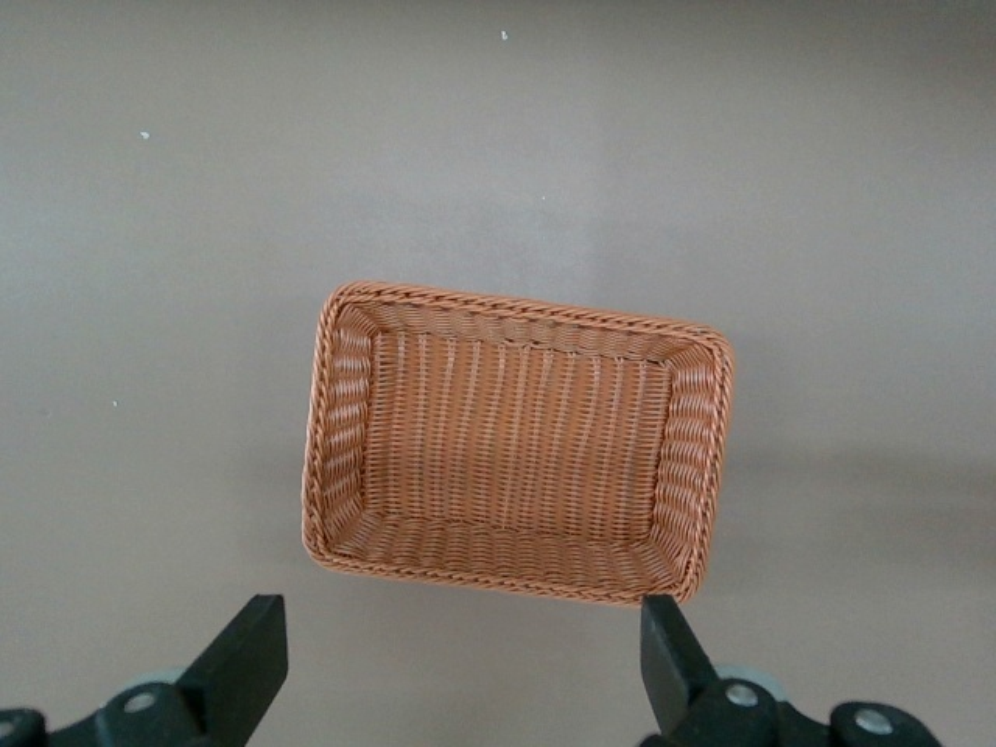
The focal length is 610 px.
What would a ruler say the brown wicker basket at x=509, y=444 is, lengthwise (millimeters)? 340 millimeters
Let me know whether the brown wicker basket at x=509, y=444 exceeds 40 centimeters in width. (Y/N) N
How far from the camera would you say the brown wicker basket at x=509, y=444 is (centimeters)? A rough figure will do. 56 centimeters
